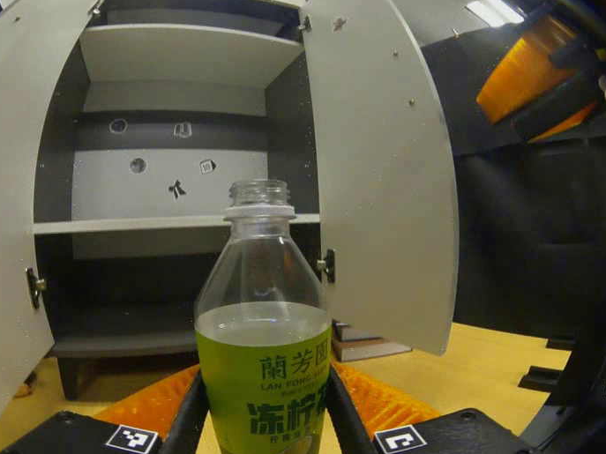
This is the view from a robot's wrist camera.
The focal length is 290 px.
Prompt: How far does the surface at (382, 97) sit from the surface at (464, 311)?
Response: 103.6cm

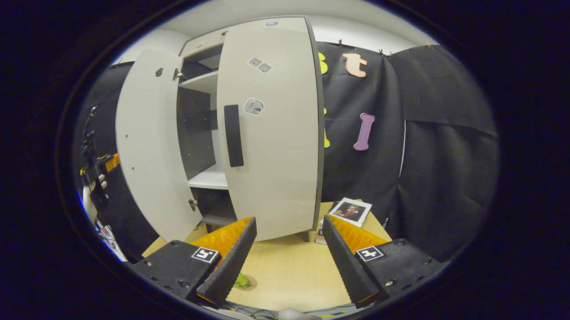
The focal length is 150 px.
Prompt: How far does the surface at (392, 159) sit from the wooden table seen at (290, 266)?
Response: 43.7cm

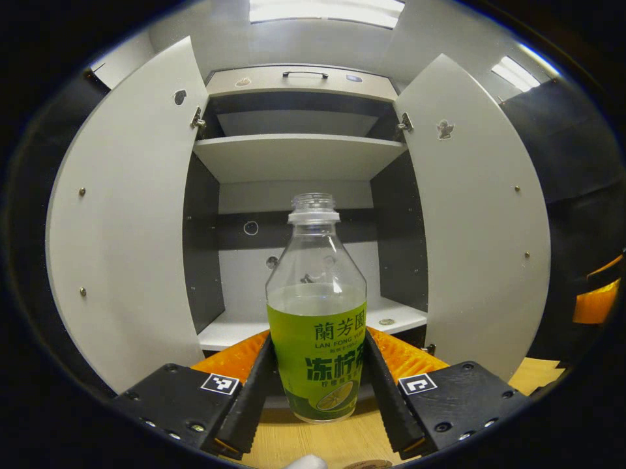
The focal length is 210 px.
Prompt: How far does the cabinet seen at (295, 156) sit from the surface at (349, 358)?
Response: 45.8cm

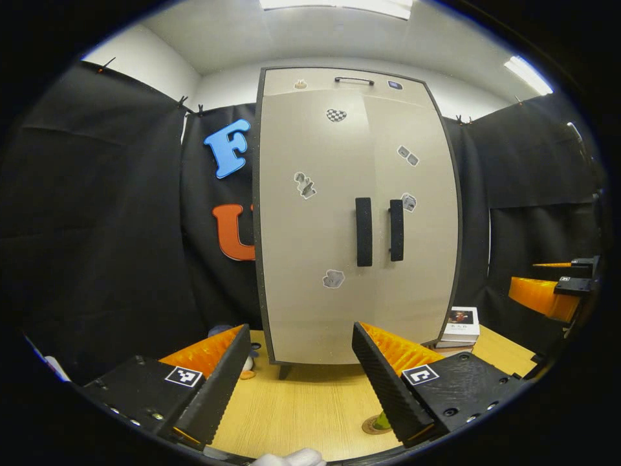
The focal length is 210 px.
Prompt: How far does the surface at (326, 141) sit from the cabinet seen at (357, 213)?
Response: 18.8cm

